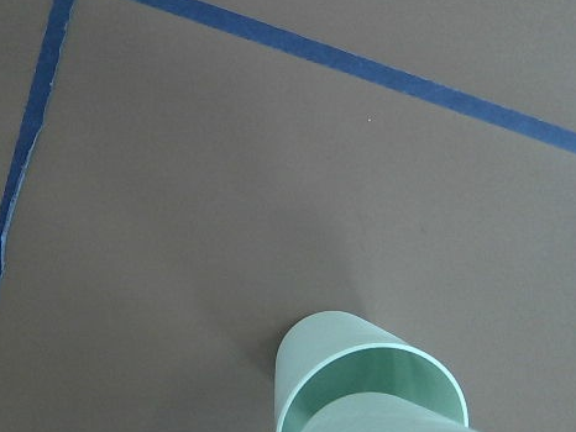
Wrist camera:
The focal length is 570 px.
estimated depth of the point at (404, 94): 11.3 inches.
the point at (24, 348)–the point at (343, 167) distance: 7.1 inches.
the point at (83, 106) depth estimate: 10.5 inches.
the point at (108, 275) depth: 10.9 inches.
